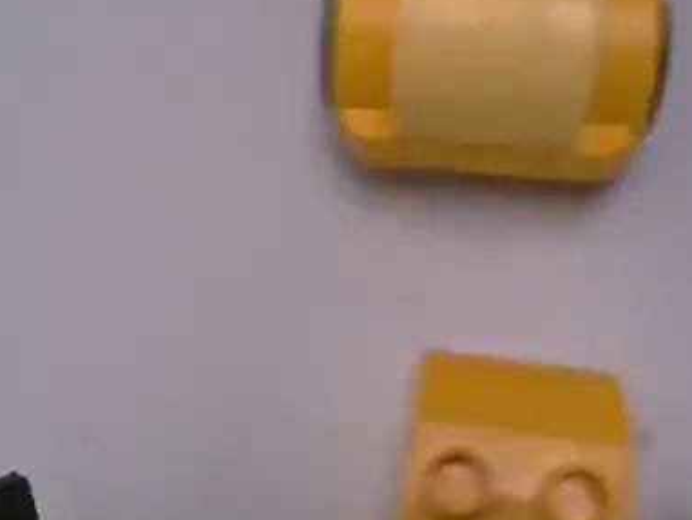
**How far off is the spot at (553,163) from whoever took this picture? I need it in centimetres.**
The depth is 12.5 cm.

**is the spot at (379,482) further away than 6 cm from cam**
yes

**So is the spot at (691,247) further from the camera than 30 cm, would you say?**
no

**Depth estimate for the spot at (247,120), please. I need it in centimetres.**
15.4 cm.

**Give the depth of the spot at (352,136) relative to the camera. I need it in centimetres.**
The spot at (352,136) sits about 12.8 cm away.

